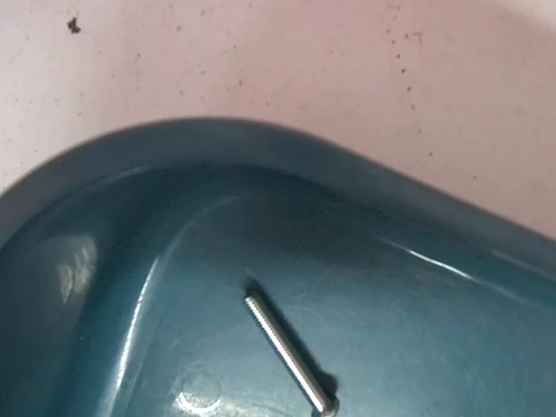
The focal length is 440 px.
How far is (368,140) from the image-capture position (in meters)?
0.13

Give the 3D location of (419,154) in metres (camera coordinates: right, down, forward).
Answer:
(0.042, -0.015, 0.127)

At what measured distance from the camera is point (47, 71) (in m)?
0.13

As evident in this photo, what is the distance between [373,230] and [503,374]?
61 millimetres

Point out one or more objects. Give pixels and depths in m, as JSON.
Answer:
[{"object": "lone screw", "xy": [289, 352], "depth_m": 0.136}]

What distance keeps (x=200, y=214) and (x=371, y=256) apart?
5.1cm

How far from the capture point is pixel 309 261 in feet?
0.43

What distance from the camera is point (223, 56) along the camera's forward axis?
0.413ft

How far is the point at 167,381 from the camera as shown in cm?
14.0

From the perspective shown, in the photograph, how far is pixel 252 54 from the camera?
12.5 centimetres

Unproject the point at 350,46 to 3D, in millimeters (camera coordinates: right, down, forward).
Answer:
(21, -43, 123)

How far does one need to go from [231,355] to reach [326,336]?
3.0 centimetres

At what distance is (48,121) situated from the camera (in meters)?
0.13

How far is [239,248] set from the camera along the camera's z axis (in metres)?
0.13

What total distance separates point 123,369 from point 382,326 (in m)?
0.08
